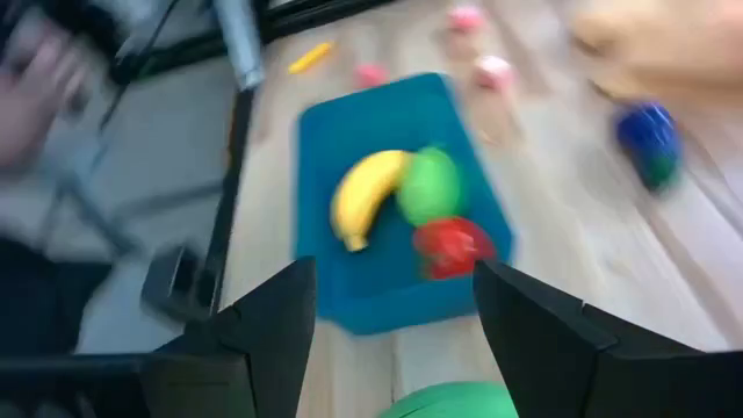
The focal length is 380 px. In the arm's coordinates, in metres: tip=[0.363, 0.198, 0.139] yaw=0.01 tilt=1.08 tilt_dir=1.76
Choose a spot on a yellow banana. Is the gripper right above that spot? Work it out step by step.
Yellow banana: at (369, 181)
Where the gripper would land: (460, 384)
Gap right in the picture ≈ -0.047 m
Gap up in the picture ≈ 0.147 m
Picture right, in the arm's axes = (cos(yaw), sin(yaw)) = (cos(0.01), sin(0.01)) = (1.000, 0.010)
Picture up, in the arm's axes = (-sin(yaw), cos(yaw)) = (-0.010, 1.000)
Move = gap right × picture right + gap up × picture up = -0.047 × (1.000, 0.010) + 0.147 × (-0.010, 1.000) = (-0.048, 0.147) m
New position = tip + move = (0.363, 0.198) + (-0.048, 0.147) = (0.315, 0.345) m
Length of the move = √((-0.048)² + 0.147²) = 0.155 m
Lined up (within 0.02 m)? 0.155 ≥ 0.02, so no
